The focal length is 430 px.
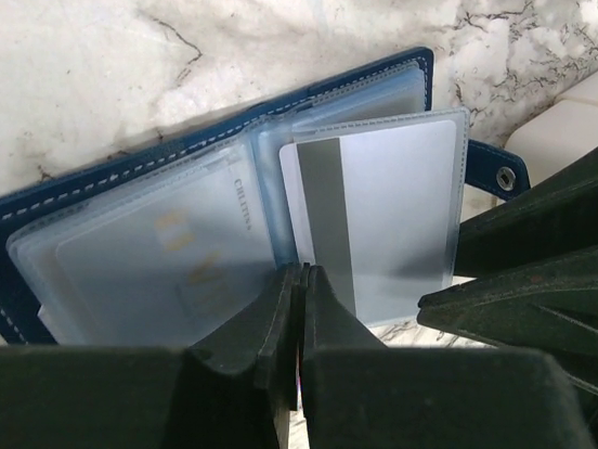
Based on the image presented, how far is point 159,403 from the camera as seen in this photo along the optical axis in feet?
0.10

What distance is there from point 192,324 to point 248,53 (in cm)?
8.2

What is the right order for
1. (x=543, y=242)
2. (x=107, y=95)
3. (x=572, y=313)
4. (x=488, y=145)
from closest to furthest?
1. (x=107, y=95)
2. (x=572, y=313)
3. (x=543, y=242)
4. (x=488, y=145)

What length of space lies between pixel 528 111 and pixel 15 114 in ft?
0.77

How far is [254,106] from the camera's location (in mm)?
126

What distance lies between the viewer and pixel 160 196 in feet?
0.36

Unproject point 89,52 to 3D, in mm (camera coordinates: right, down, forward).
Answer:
(-47, -38, 96)

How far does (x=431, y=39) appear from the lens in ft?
0.52

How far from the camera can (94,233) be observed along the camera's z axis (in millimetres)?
105

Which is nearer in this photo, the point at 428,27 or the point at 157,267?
the point at 157,267

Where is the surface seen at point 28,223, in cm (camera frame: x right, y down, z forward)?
(-6.2, 0.0, 10.0)

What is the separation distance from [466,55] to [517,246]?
84mm

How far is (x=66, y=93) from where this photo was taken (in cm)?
9.7

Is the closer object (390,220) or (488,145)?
(390,220)

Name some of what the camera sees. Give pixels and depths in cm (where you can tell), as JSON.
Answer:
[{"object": "pale striped card", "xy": [388, 216], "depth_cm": 14.5}, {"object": "clear sleeves", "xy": [134, 248]}]

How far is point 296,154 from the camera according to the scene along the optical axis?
0.13 metres

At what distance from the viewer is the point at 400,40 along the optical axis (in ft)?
0.49

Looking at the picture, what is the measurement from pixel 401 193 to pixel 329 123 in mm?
33
